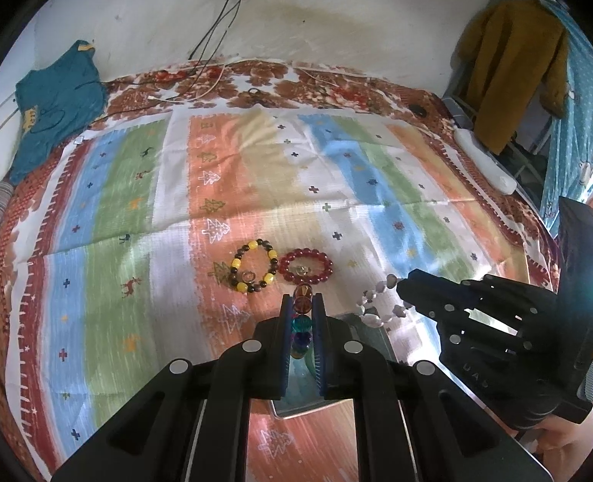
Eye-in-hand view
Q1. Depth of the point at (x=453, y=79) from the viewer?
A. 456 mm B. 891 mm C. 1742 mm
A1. B.

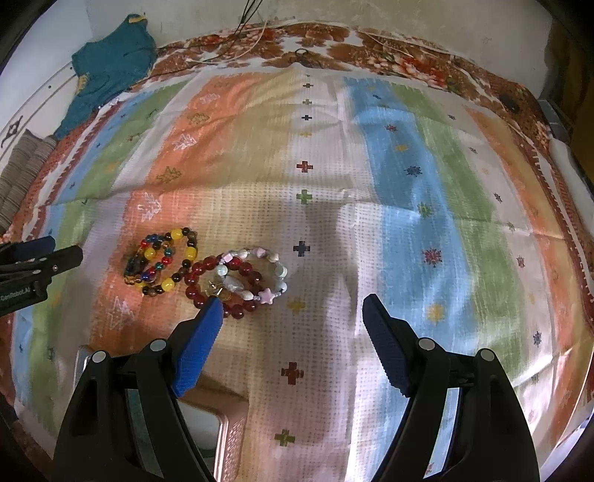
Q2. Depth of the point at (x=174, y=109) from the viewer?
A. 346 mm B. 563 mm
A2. A.

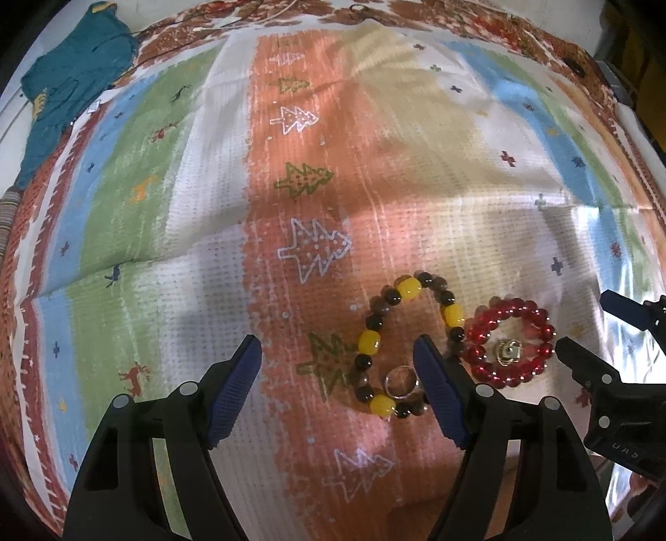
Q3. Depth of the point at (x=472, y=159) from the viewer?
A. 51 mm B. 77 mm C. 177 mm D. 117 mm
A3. C.

